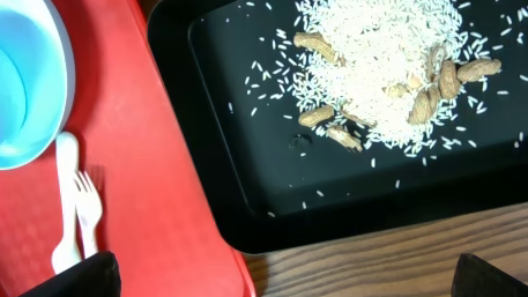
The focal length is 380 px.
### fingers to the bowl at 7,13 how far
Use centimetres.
34.2 cm

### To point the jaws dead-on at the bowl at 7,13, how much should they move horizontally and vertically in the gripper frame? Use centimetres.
left: 23.3 cm / up: 3.4 cm

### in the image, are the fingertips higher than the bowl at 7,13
no

